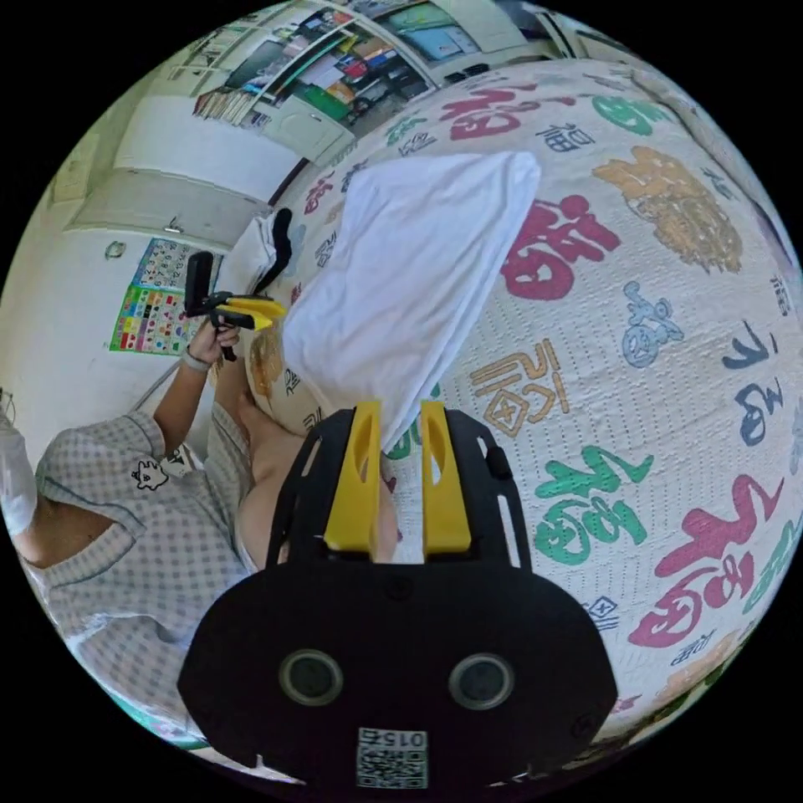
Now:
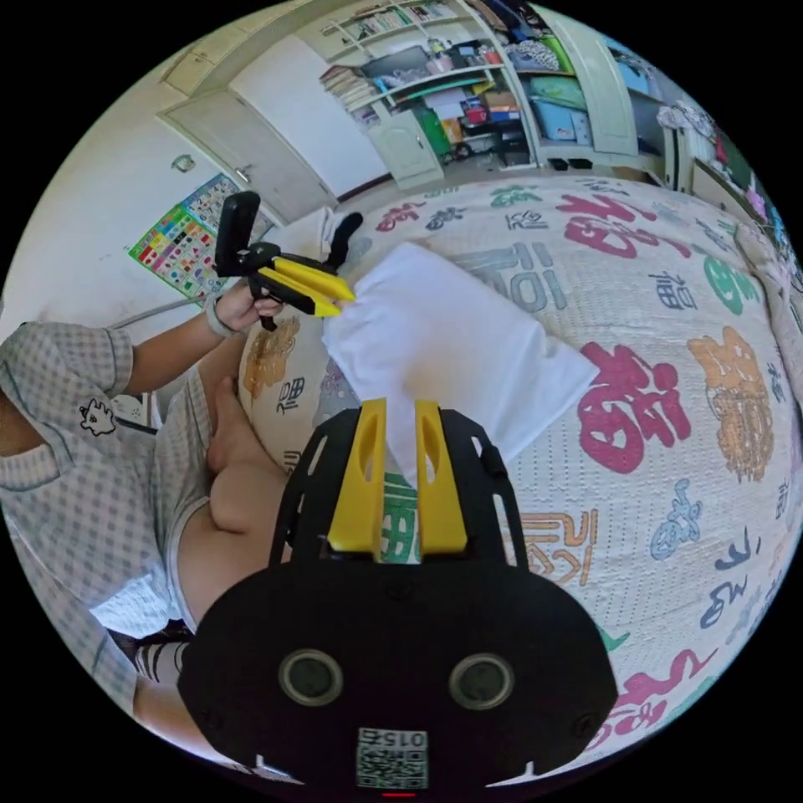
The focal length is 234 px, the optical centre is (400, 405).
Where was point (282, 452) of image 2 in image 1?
[301, 422]
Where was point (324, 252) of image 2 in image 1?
[271, 254]
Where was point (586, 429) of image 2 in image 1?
[510, 278]
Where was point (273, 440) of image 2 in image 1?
[292, 419]
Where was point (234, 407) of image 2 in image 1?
[256, 413]
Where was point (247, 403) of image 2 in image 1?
[265, 405]
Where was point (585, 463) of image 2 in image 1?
[519, 305]
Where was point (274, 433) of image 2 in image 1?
[291, 413]
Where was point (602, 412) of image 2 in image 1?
[520, 259]
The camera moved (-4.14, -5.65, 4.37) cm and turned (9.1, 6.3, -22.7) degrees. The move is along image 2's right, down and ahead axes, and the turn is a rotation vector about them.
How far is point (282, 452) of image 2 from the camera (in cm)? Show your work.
Match in image 1: (301, 422)
Lens distortion: too large to triangulate
Depth by eye ≈ 28.6 cm
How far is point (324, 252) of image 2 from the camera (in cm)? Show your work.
Match in image 1: (271, 254)
Lens distortion: too large to triangulate
Depth by eye ≈ 38.6 cm
